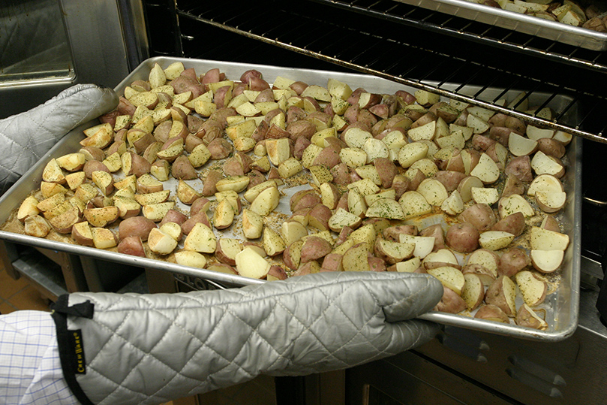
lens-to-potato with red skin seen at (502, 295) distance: 3.3 ft.
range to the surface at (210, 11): 4.6 ft.
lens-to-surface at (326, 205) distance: 3.9 ft.
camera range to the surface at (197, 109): 4.5 ft.
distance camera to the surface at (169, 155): 4.2 ft.
